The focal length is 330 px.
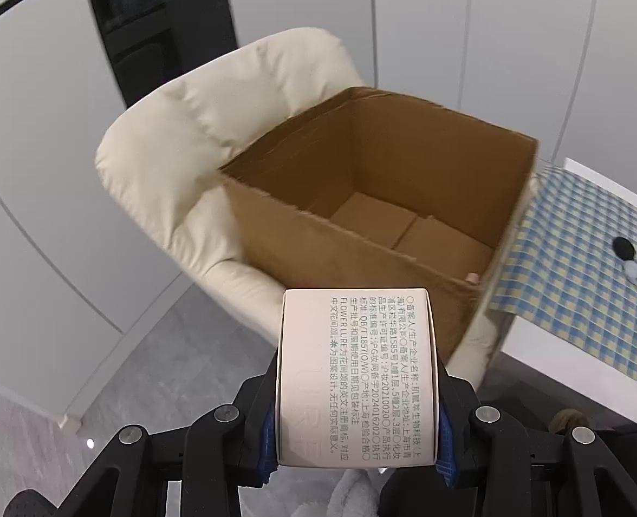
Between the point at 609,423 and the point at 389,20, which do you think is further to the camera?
the point at 389,20

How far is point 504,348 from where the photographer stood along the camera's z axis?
1.202 ft

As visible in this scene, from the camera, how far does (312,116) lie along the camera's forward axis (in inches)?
17.58

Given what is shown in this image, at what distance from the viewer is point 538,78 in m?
0.943

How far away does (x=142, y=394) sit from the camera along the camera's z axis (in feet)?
2.858

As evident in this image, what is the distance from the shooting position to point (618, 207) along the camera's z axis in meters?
0.482

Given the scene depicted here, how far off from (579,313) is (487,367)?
0.537 feet

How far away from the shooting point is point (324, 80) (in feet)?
1.844

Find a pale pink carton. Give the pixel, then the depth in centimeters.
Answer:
[357, 378], 8.2 centimeters

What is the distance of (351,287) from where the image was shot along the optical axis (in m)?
0.338

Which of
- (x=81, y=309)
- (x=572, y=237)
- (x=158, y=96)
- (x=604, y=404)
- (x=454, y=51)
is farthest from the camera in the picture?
(x=454, y=51)

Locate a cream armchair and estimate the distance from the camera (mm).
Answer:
(205, 156), 450 mm

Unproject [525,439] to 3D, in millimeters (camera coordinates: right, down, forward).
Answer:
(46, 42, 57)

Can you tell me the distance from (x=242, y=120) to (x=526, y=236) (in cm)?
49.4

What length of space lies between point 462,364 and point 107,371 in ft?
3.416

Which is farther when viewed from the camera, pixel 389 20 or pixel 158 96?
pixel 389 20

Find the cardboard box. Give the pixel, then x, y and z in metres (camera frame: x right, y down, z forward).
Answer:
(373,204), at (0.100, -0.099, 0.606)

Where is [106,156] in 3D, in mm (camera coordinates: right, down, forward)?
(-276, -131, 354)

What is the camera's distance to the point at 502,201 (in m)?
0.445

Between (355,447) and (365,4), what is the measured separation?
1555 millimetres
